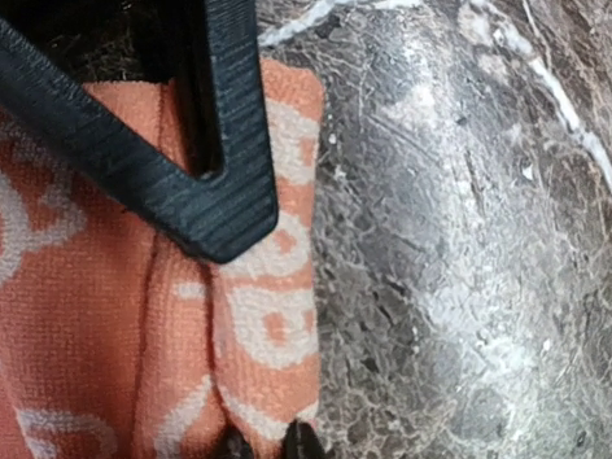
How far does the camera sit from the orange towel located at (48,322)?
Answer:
8.6 cm
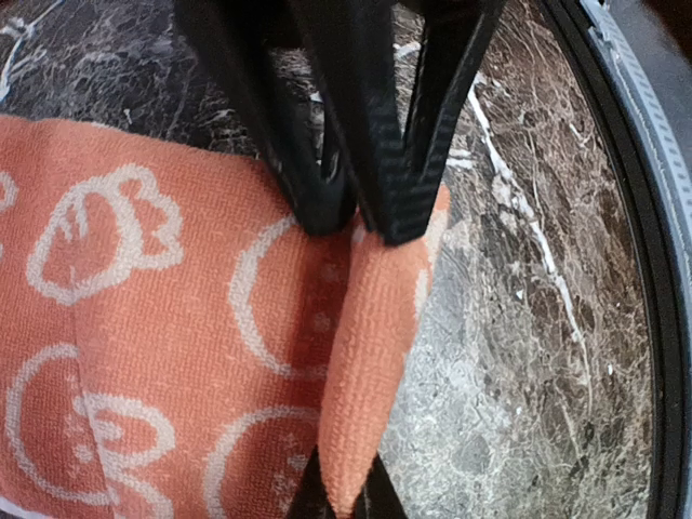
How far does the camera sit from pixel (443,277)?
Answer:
13.4 cm
